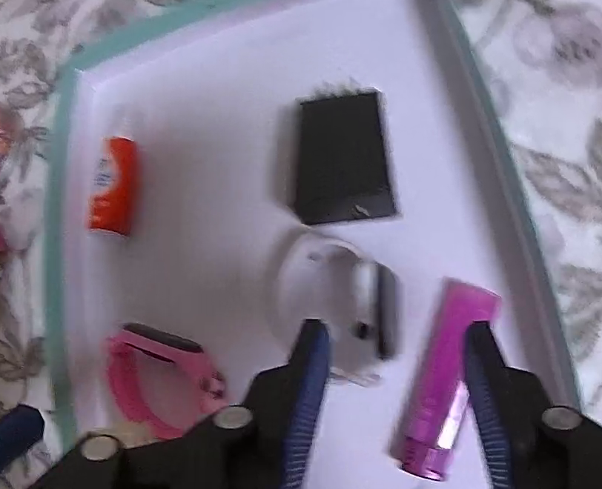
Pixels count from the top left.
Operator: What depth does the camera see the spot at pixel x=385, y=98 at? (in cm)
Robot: 21.4 cm
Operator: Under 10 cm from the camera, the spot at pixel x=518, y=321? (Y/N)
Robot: N
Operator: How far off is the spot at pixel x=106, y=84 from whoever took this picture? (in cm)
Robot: 27.3 cm
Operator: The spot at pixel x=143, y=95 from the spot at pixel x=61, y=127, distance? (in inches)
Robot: 2.2 in
